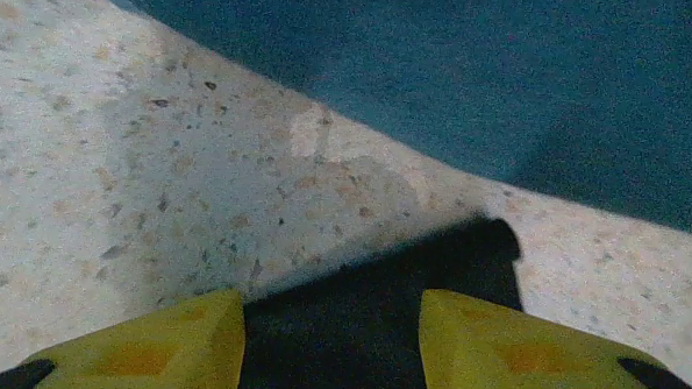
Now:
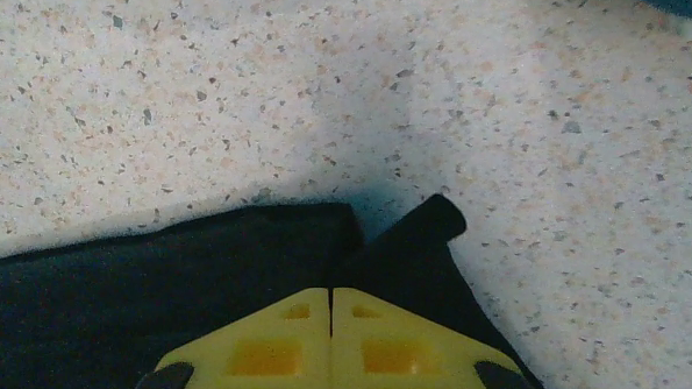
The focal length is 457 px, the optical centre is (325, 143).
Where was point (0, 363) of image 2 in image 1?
out of view
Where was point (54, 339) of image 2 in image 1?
out of view
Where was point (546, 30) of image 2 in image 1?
[314, 160]
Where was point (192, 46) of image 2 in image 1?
out of view
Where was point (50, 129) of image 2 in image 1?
out of view
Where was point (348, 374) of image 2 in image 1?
on the gripper
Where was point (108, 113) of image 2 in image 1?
out of view
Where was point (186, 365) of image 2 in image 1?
on the gripper
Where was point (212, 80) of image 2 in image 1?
out of view
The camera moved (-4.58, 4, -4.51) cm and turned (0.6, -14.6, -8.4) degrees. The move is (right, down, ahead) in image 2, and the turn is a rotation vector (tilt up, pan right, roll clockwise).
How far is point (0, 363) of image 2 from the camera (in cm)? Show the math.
Match in image 1: out of view, so can't triangulate
Depth ≈ 17.0 cm
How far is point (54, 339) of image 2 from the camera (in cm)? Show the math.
Match in image 1: out of view, so can't triangulate
Depth ≈ 16.5 cm
